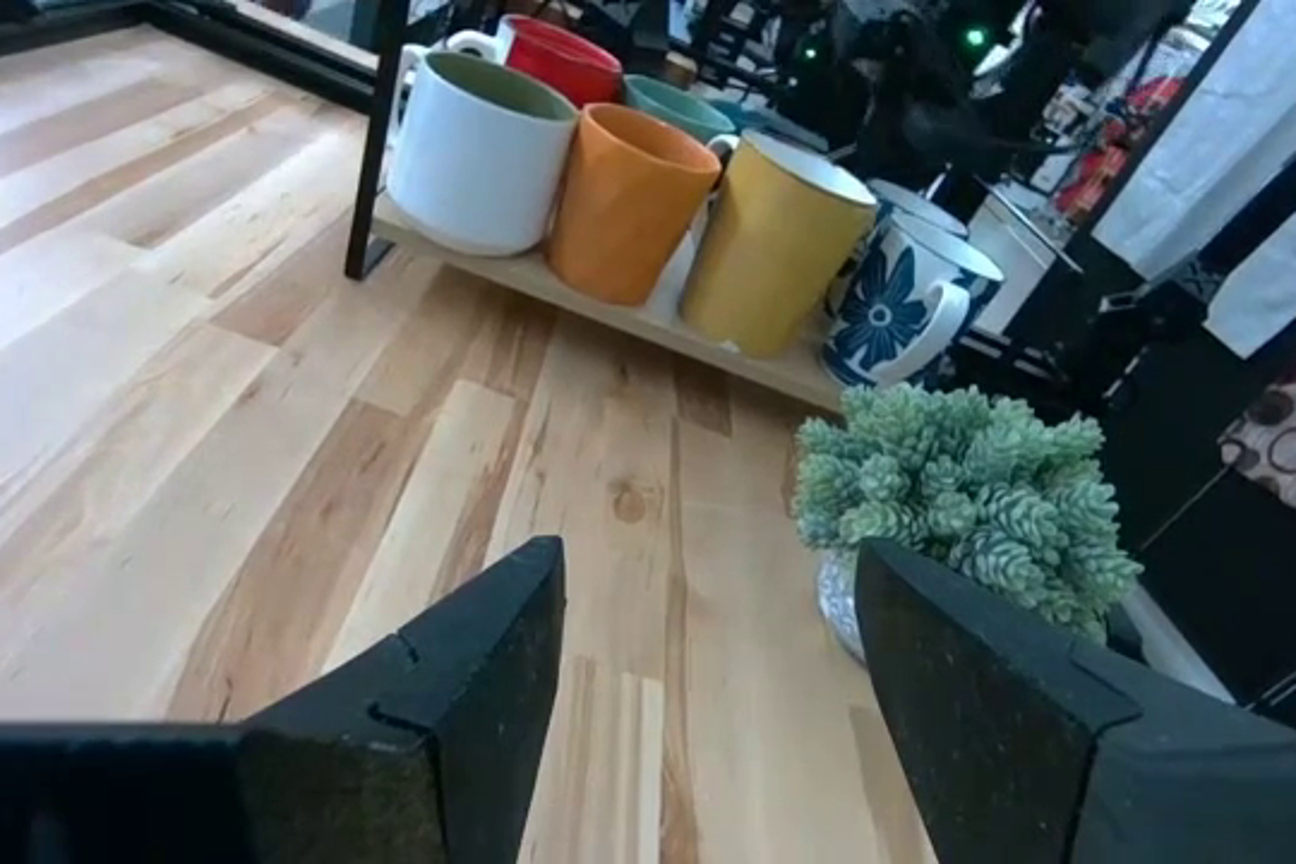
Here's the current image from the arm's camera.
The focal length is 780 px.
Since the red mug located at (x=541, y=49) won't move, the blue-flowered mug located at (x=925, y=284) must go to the left in the image to meet it.
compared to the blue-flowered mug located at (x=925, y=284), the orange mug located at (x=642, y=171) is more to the left in this shot.
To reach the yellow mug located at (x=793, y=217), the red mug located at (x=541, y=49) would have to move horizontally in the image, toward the right.
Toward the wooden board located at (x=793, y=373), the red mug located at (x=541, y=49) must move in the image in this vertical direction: down.
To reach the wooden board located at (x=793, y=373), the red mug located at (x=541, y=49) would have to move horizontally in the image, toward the right.
